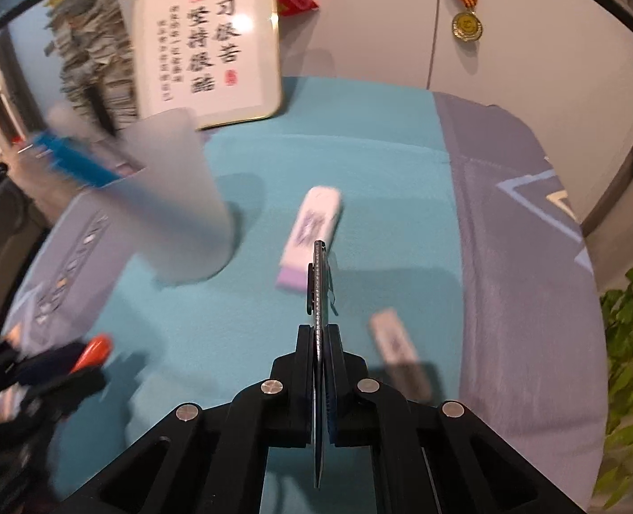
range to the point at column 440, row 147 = 0.242 metres.
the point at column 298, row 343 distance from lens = 0.103 metres.
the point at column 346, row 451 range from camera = 0.112 metres.
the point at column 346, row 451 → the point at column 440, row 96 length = 0.418 metres.
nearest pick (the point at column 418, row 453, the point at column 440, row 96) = The point at column 418, row 453.
